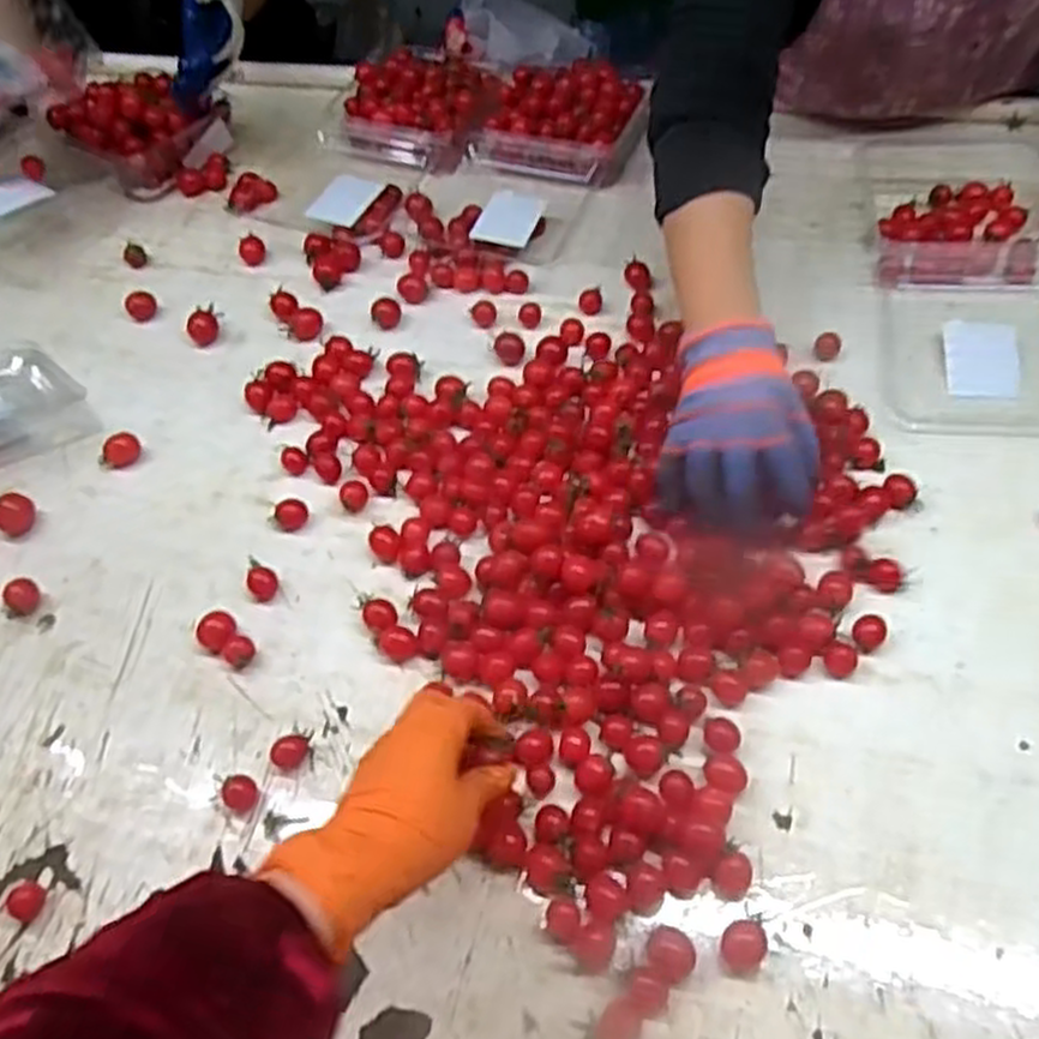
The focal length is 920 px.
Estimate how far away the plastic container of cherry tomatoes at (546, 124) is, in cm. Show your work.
Endpoints: (472, 136), (641, 136)
True size ≈ 18.3 cm
Apparent size = 641 − 472 = 169 px
Depth = focal length × true size ÷ apparent size = 920 × 18.3 ÷ 169 = 99.6 cm
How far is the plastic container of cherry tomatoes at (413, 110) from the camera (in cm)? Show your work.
Endpoints: (355, 69), (497, 103)
True size ≈ 16.3 cm
Apparent size = √((497 − 355)² + (103 − 69)²) = 146 px
Depth = focal length × true size ÷ apparent size = 920 × 16.3 ÷ 146 = 102.7 cm
